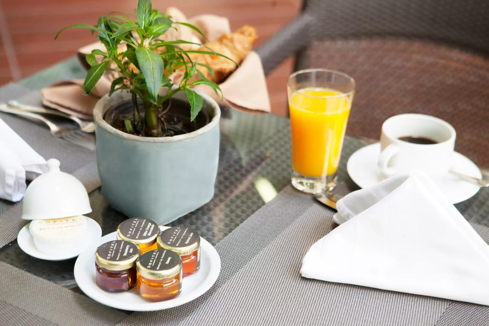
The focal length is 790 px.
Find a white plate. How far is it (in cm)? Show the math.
Pixel: (132, 295)
Edge pixels: (76, 282), (216, 278)
Size in the image = sqrt((216 - 76)^2 + (282 - 278)^2) = 140 px
Actual size ≈ 13.3 cm
Distance = focal length * actual size / size in the image = 790 * 13.3 / 140 = 75.0 cm
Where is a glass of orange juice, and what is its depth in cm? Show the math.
Pixel: (318, 125)
Edge pixels: (312, 193), (322, 69)
Size in the image = sqrt((322 - 312)^2 + (193 - 69)^2) = 124 px
Actual size ≈ 14.3 cm
Distance = focal length * actual size / size in the image = 790 * 14.3 / 124 = 91.1 cm
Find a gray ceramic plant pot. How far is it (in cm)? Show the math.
Pixel: (157, 165)
Edge pixels: (97, 159), (216, 171)
Size in the image = sqrt((216 - 97)^2 + (171 - 159)^2) = 120 px
Actual size ≈ 12.6 cm
Distance = focal length * actual size / size in the image = 790 * 12.6 / 120 = 83.0 cm
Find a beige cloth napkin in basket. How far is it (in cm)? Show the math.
Pixel: (233, 87)
Edge pixels: (41, 91), (262, 71)
Size in the image = sqrt((262 - 41)^2 + (91 - 71)^2) = 222 px
Actual size ≈ 28.7 cm
Distance = focal length * actual size / size in the image = 790 * 28.7 / 222 = 102.1 cm
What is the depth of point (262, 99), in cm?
104.0
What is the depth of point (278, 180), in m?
0.95
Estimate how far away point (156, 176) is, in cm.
82.3
